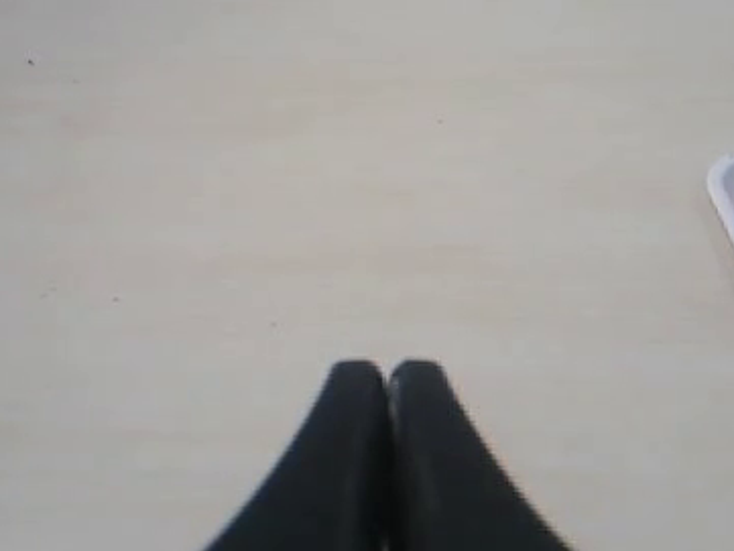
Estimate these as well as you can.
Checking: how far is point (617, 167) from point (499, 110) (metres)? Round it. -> 0.07m
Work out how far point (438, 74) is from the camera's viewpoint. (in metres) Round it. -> 0.52m
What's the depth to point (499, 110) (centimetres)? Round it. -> 49cm
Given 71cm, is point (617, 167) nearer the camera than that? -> yes
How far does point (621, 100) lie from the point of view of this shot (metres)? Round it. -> 0.49m
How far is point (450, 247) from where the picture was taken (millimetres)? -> 410mm
